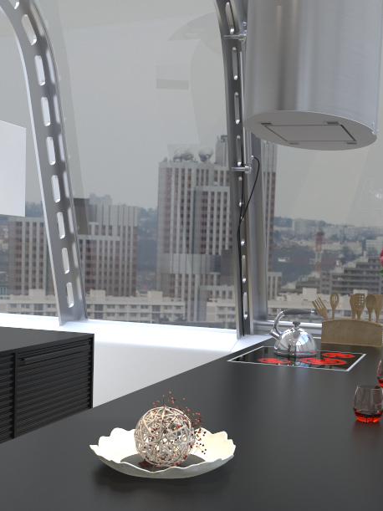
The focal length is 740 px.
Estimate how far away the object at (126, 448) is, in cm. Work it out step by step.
Edges: (90, 447), (233, 452)
Physical size ≈ 33.7 cm
Apparent size = √((233 - 90)² + (452 - 447)²) = 143 px
Distance = focal length × physical size / apparent size = 740 × 33.7 / 143 = 174.4 cm
